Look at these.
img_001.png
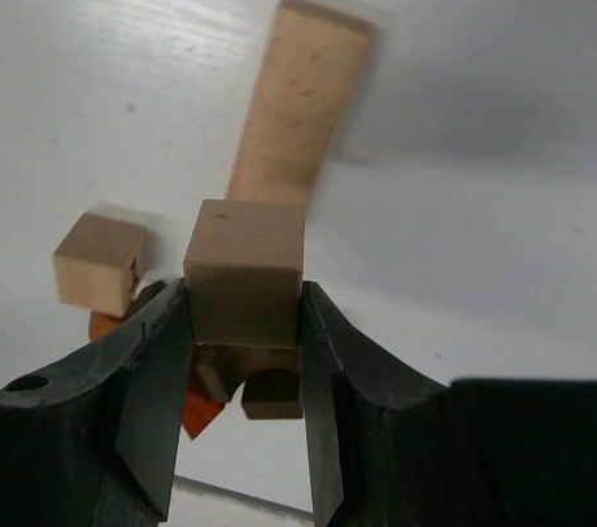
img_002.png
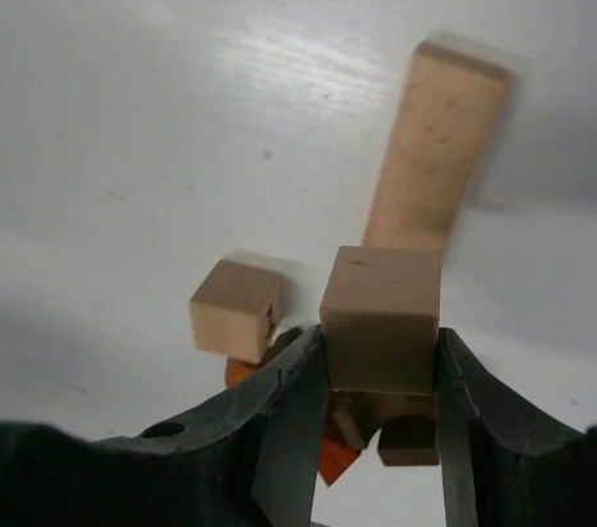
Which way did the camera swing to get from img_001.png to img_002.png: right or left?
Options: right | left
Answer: left
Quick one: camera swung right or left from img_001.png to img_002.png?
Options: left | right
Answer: left
